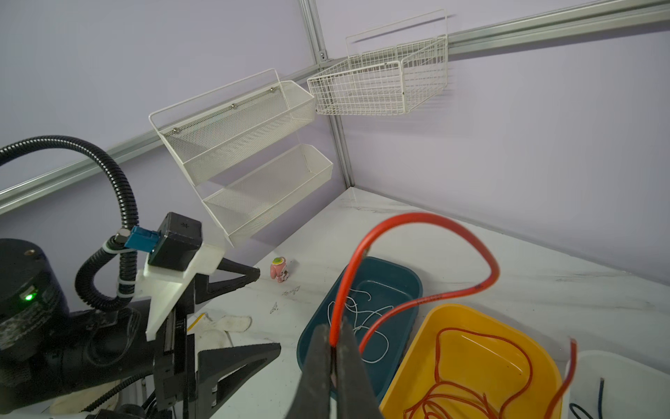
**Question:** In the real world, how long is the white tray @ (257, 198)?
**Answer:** 32.9 cm

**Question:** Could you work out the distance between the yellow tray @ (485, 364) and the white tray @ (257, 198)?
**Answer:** 60.2 cm

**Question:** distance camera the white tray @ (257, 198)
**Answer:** 67.5 cm

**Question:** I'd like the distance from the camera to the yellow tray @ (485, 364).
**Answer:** 36.6 cm

